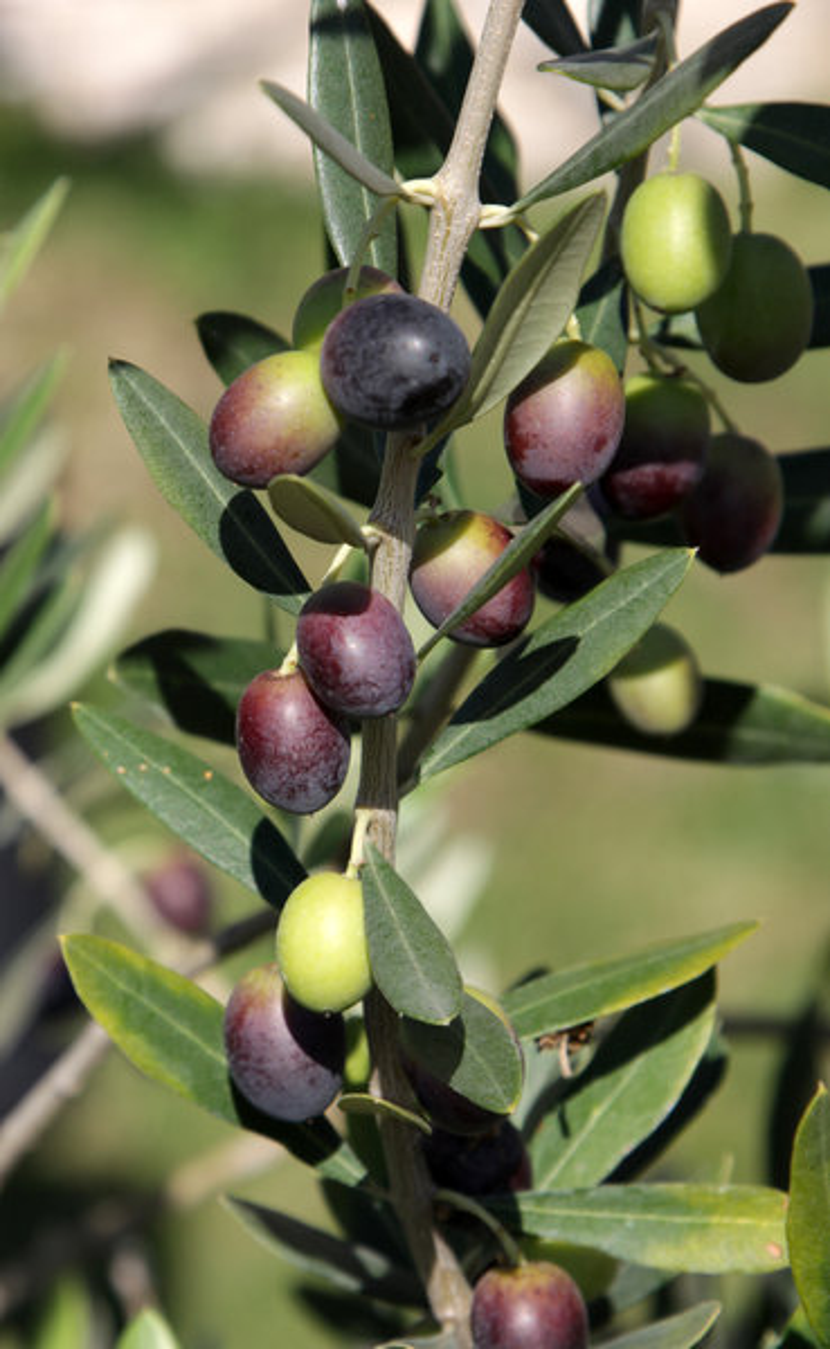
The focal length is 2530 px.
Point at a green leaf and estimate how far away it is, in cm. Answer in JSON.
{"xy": [662, 1224], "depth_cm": 35.0}
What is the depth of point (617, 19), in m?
0.381
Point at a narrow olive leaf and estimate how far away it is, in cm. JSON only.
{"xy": [183, 1042], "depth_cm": 35.4}
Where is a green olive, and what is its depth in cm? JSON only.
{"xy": [675, 241], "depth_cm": 32.4}
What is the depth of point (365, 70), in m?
0.339
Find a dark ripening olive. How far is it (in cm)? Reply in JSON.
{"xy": [282, 1048], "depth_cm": 32.5}
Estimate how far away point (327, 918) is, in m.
0.310
